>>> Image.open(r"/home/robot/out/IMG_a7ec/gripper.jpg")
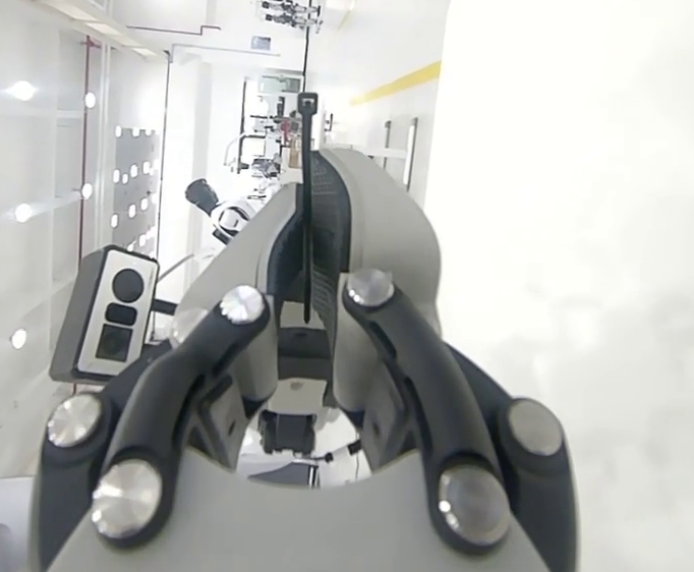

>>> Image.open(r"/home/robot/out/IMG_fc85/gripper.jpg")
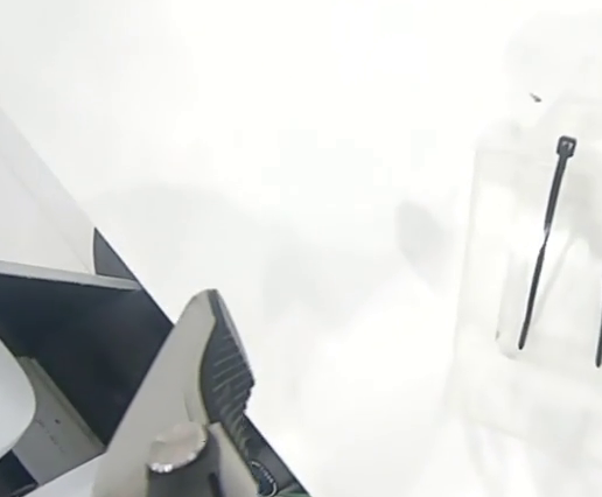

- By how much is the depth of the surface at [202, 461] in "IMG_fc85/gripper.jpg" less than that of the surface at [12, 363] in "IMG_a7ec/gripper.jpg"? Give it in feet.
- 18.3 feet
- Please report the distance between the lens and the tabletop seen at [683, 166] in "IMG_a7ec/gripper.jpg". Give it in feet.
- 0.9 feet
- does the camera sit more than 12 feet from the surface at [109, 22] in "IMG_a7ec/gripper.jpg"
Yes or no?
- Yes
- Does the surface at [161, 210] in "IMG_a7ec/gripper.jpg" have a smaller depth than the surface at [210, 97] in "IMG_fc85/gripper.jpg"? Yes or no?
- No
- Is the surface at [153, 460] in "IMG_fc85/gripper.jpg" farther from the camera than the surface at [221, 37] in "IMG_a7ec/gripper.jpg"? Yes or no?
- No
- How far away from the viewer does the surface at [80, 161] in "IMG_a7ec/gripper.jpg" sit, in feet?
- 20.7 feet
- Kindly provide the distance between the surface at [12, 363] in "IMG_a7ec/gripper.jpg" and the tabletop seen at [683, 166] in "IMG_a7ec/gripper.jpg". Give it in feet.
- 23.1 feet
